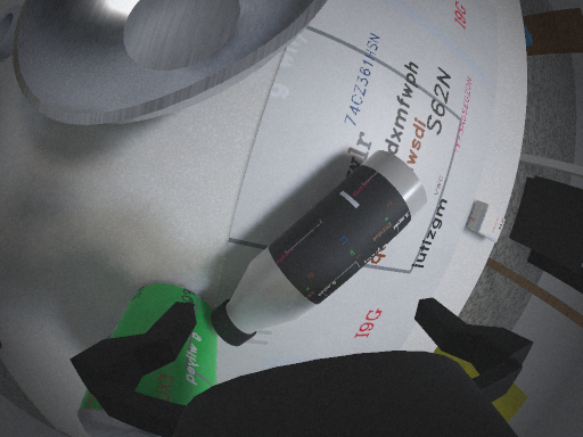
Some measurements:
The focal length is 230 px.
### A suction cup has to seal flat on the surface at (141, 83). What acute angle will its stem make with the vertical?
46 deg

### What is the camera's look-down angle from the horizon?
69 deg

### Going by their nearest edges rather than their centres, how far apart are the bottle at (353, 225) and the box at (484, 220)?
117 mm

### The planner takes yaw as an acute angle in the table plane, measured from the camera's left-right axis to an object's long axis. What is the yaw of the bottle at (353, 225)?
40 deg

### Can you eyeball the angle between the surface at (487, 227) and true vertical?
89 deg

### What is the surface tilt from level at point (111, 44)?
42 deg

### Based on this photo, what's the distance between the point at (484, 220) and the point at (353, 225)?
180 mm

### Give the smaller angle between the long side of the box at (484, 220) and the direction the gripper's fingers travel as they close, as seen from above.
19 deg

